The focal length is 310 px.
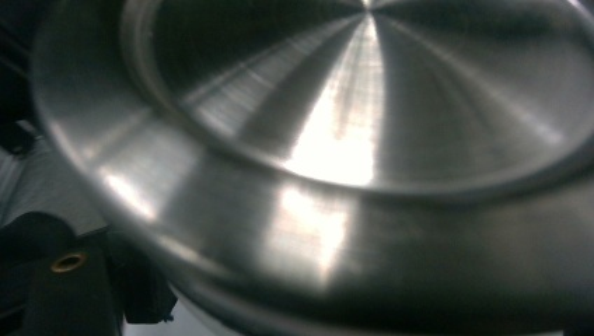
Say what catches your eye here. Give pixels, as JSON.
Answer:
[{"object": "lid", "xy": [363, 161]}]

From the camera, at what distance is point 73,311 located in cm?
5.2

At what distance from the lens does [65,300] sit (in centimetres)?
5.4

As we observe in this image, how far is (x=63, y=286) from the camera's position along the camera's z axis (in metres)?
0.056

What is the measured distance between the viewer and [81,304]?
0.175 feet

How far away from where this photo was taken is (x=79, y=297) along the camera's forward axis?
5.4 cm
